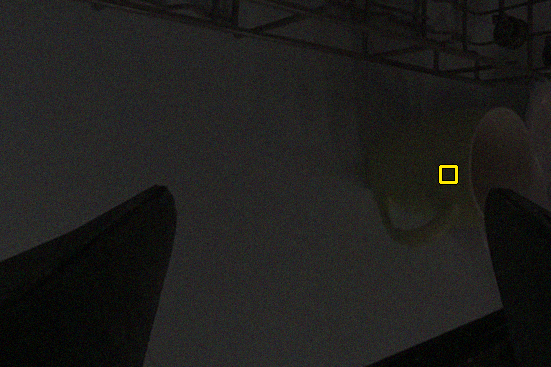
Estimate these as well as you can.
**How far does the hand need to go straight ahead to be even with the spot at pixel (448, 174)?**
The spot at pixel (448, 174) is 11.8 centimeters ahead.

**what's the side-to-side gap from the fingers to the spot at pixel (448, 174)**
Estimate: 7.5 centimeters right.

